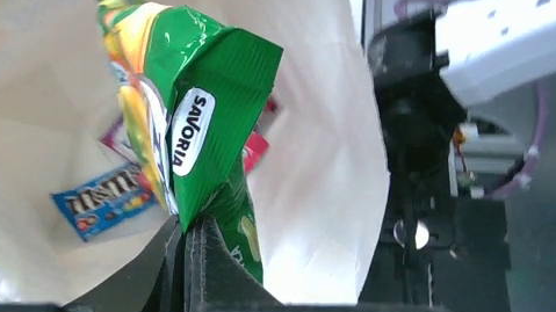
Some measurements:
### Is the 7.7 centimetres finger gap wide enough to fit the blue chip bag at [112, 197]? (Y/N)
Y

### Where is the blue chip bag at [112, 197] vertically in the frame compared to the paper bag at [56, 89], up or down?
down

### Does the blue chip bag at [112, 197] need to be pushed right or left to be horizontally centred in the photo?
right

